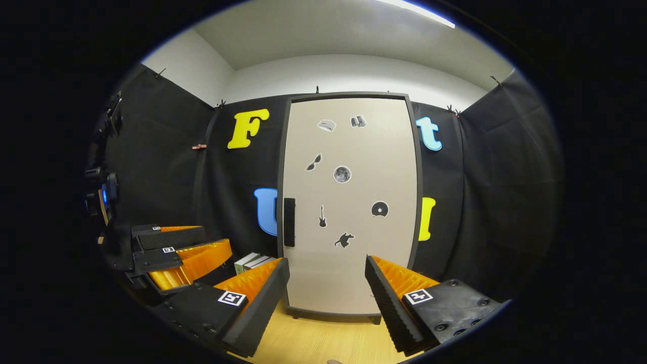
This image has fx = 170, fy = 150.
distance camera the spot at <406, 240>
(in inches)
Approx. 14.2 in.
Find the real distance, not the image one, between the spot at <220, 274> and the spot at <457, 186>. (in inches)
Approx. 63.6 in.
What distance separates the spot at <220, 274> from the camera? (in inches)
Approx. 29.1 in.
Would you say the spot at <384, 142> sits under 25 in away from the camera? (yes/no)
Yes.
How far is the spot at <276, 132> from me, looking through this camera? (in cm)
Approx. 93.7 cm.
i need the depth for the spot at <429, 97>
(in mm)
Approx. 921 mm.
